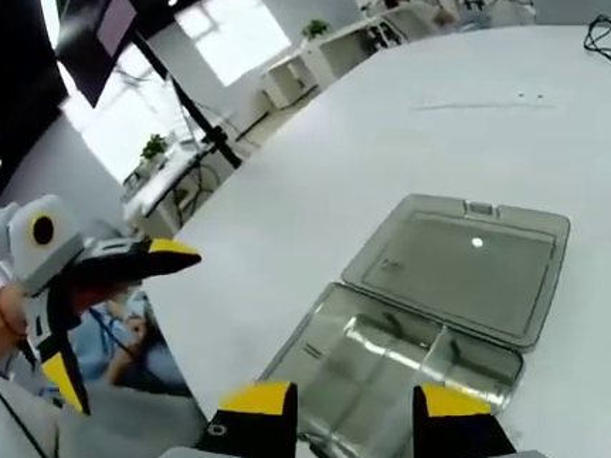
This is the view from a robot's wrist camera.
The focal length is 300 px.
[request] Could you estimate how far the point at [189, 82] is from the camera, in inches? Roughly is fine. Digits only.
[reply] 170
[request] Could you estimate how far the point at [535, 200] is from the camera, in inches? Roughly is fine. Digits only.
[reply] 9
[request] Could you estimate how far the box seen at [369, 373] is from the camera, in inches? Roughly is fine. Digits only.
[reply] 8
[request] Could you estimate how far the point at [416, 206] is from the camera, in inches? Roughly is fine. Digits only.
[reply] 11
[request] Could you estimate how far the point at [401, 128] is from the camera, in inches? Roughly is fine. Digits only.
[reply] 18
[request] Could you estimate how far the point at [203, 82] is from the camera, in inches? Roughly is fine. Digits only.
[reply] 175
